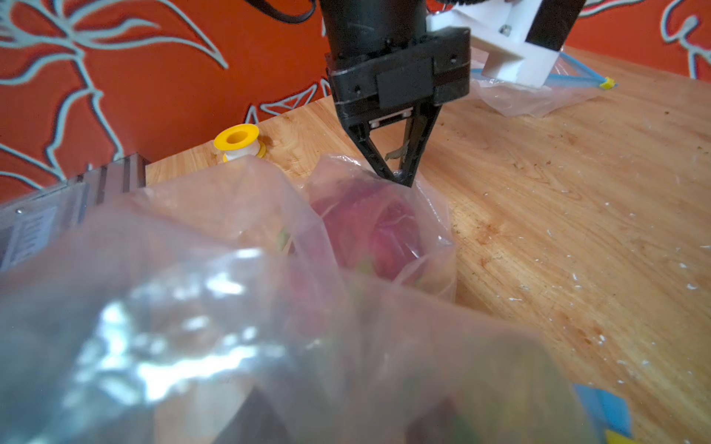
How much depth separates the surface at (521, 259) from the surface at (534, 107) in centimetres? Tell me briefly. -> The surface at (534, 107) is farther by 11 centimetres.
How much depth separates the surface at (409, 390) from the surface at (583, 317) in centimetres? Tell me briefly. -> The surface at (583, 317) is farther by 7 centimetres.
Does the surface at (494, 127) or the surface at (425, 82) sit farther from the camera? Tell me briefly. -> The surface at (494, 127).
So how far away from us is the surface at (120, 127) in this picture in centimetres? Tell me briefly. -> 35 centimetres or so.
